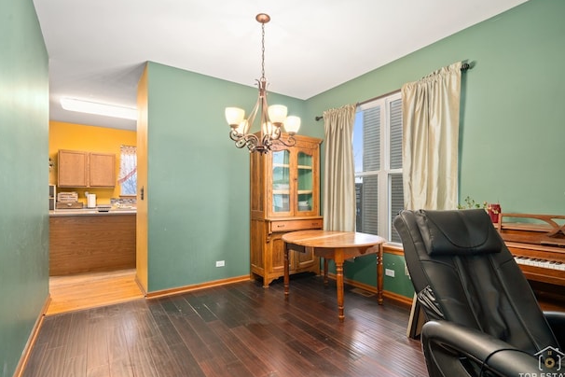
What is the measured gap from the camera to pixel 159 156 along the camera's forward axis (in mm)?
3326

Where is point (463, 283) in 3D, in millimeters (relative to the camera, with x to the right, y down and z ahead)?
(890, 464, 1326)

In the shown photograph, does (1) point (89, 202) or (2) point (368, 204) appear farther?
(1) point (89, 202)

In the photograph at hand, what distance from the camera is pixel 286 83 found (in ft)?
12.9

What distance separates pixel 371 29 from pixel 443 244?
7.20ft

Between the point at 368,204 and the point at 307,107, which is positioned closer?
the point at 368,204

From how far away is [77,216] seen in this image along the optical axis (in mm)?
4257

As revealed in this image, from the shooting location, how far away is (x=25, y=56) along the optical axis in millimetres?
2053

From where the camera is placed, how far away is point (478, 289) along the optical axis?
1.33 metres

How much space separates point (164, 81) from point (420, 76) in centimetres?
294

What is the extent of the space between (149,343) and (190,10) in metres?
2.78

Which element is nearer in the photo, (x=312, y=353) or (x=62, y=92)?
(x=312, y=353)

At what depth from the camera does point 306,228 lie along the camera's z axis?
3.91 m

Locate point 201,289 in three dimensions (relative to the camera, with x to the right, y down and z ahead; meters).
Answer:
(-1.01, 1.28, 3.48)

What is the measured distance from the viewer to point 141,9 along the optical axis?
2.37 metres

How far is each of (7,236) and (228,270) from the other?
2428 millimetres

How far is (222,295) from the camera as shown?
3.27 meters

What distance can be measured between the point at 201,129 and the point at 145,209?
4.01ft

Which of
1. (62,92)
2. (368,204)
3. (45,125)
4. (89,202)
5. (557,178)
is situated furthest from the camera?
(89,202)

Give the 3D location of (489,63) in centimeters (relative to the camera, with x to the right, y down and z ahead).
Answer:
(183, -110, 241)

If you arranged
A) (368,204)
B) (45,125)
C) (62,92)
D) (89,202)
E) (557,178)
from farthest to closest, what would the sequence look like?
(89,202) → (62,92) → (368,204) → (45,125) → (557,178)

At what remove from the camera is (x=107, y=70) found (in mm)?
3485

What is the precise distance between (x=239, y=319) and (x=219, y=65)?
2.88 meters
